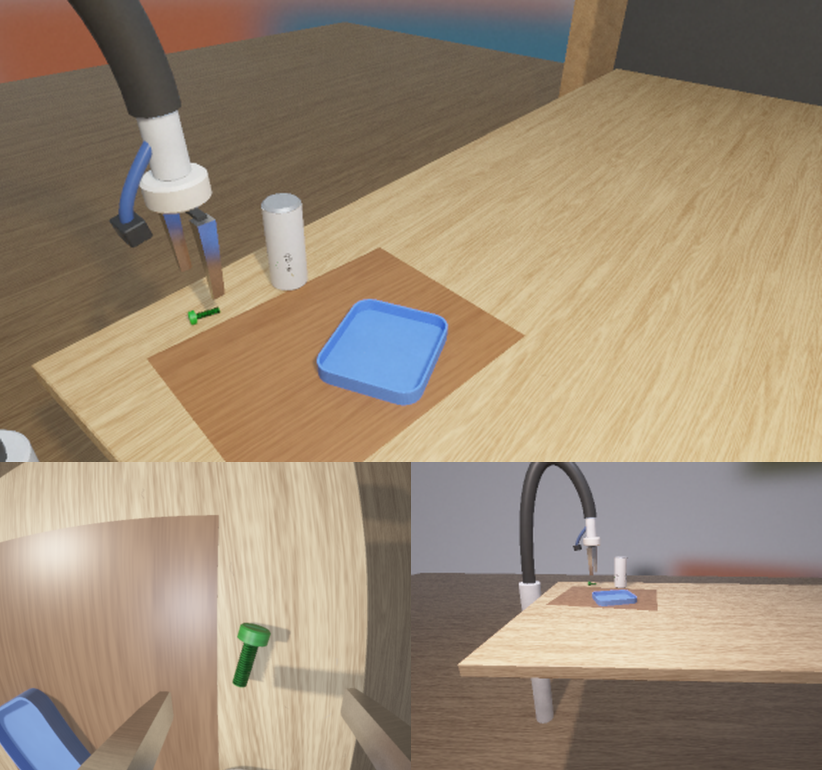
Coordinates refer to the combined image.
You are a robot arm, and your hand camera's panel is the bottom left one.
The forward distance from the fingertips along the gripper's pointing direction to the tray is 5.7 cm.
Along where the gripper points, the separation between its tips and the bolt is 4.0 cm.
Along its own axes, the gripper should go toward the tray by 22.2 cm to the left and 10.1 cm down.
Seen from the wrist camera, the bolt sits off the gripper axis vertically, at 1.4 cm up.
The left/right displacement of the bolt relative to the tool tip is 0.3 cm to the left.
